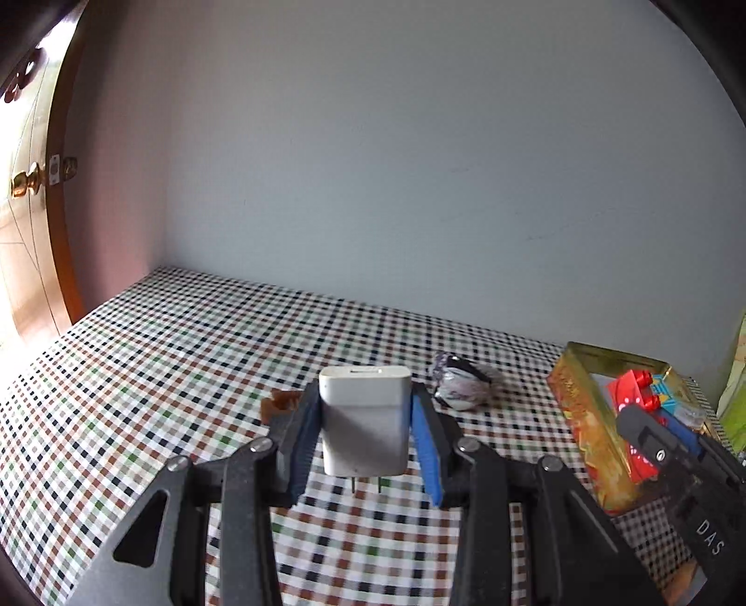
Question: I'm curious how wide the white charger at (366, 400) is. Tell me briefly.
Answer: The true width of the white charger at (366, 400) is 3.2 centimeters.

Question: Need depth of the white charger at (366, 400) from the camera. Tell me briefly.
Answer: Seen from the camera, the white charger at (366, 400) lies at a depth of 9.7 centimeters.

